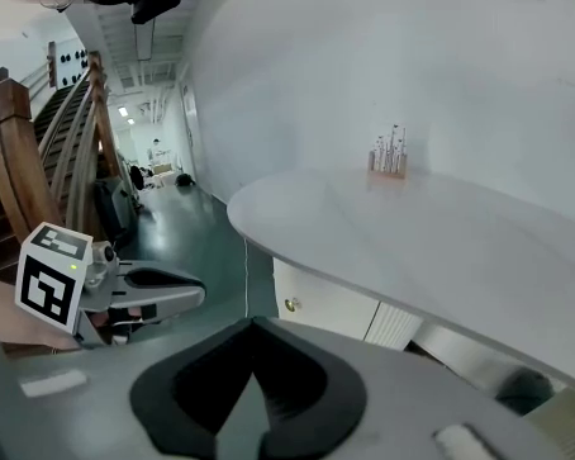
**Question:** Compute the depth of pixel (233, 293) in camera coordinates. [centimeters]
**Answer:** Its depth is about 115.7 centimeters.

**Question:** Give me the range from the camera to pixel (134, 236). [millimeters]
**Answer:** I'd estimate 1776 millimeters.

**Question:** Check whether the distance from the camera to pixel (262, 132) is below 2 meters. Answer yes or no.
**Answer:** Yes

